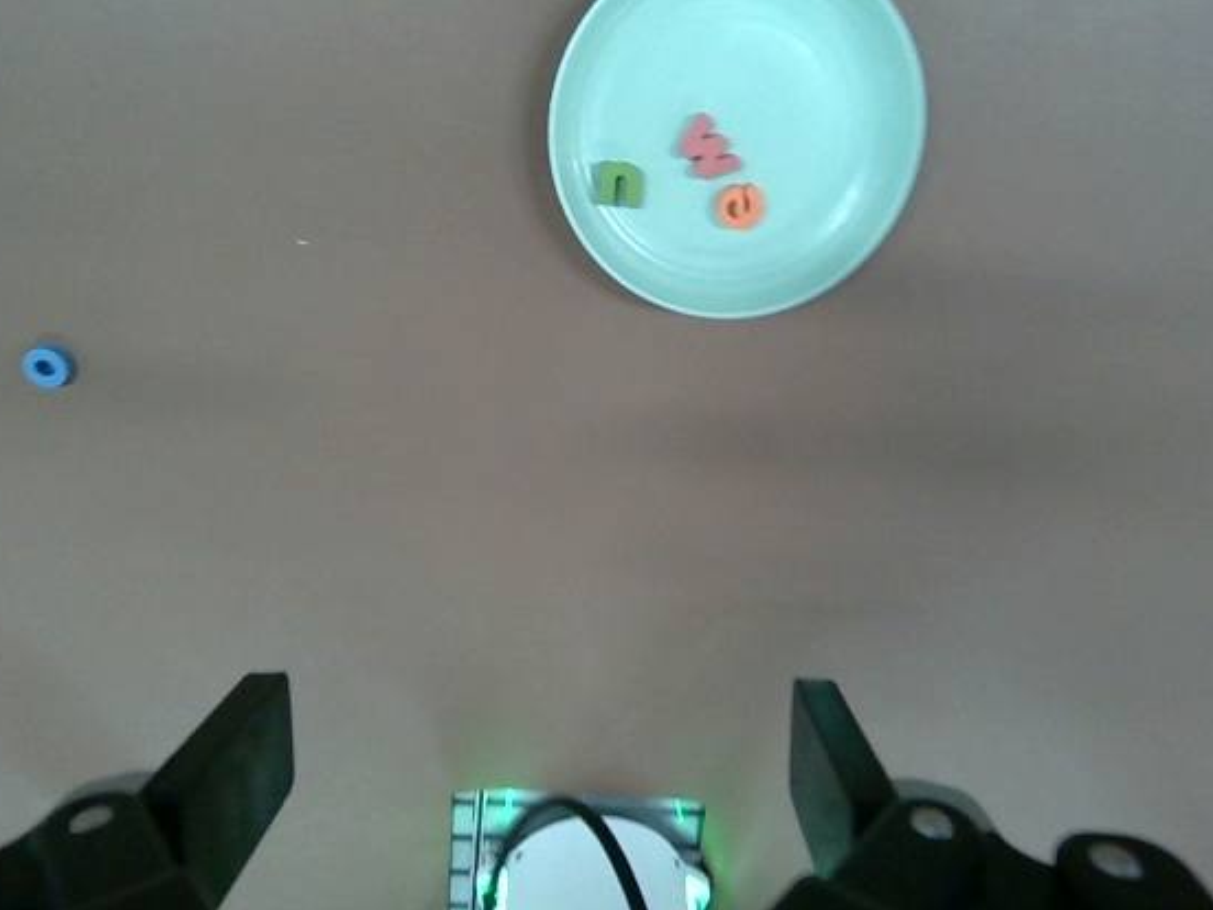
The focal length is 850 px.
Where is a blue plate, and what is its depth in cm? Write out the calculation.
Position in the image: (759, 31)
Endpoints: (550, 123), (924, 123)
Size in pixels = 924 − 550 = 374 px
Physical size ≈ 19.6 cm
Distance = focal length × physical size ÷ size in pixels = 850 × 19.6 ÷ 374 = 44.5 cm
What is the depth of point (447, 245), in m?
0.490
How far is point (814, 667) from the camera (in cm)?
61.5
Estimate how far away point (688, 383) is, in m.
0.527
